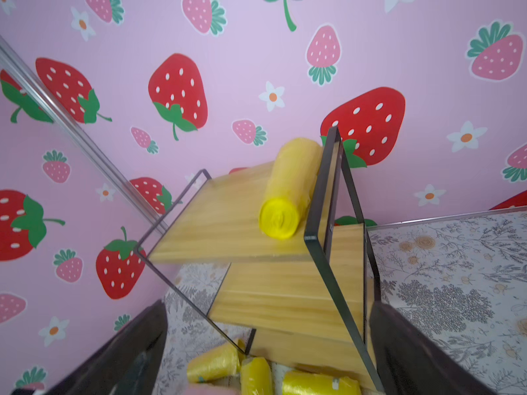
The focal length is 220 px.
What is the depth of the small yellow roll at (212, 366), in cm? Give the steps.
Real span ≈ 13.7 cm
Endpoints: (187, 378), (241, 353)
Span in the image = √((241 − 187)² + (378 − 353)²) = 60 px
Distance = focal length × real span ÷ span in the image = 220 × 13.7 ÷ 60 = 50.2 cm
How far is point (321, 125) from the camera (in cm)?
52.4
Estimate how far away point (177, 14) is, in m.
0.47
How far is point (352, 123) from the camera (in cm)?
50.1
